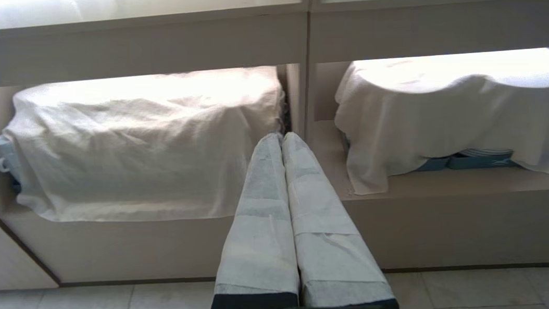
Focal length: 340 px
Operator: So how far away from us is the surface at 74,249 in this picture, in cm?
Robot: 97.2 cm
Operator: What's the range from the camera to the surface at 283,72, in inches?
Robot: 36.7 in
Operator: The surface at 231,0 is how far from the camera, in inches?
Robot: 22.0 in
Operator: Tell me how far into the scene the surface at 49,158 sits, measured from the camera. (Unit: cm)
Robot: 84.5 cm
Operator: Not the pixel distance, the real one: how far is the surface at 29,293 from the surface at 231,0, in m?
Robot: 1.200 m
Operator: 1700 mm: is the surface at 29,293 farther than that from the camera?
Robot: no
